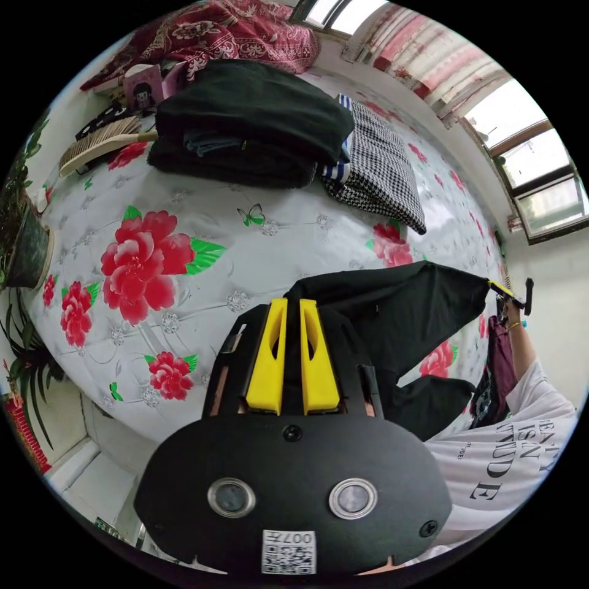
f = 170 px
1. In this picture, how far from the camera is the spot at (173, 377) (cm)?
21.3 cm.
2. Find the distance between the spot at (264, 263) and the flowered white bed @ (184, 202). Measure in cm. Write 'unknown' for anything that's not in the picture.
19.2 cm.
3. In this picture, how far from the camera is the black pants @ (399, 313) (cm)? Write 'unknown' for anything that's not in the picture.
34.5 cm.
